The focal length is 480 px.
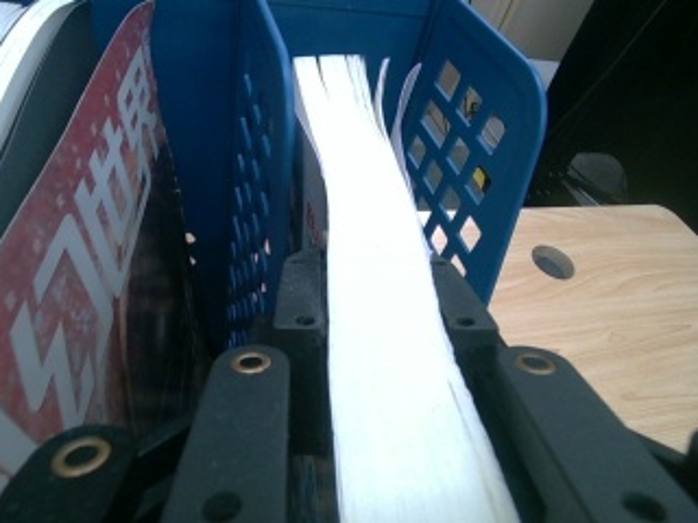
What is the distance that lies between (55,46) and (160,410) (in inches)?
5.21

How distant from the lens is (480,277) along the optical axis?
18.6 centimetres

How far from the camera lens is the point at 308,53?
196 mm

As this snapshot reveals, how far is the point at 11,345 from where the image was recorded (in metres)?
0.079

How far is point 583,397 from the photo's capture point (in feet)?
0.217

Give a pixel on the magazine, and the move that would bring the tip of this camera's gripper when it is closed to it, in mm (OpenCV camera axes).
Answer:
(376, 284), offset (3, -3, -25)

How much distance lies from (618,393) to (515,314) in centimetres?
10.7

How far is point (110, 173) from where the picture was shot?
127mm

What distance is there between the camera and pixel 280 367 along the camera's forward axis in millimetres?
69

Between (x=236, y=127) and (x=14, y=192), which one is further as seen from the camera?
(x=236, y=127)

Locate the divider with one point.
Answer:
(254,164)

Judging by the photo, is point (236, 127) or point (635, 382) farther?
point (635, 382)

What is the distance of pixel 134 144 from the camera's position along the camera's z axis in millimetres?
150

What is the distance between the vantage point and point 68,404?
101 millimetres

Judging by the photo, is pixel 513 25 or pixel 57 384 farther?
pixel 513 25

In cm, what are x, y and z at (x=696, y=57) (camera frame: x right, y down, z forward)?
(96.1, -56.6, 137.1)

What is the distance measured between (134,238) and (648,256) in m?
0.606

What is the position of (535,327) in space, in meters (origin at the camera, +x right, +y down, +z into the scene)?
(0.176, 0.063, 0.460)

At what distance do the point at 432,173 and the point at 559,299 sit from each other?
337 mm
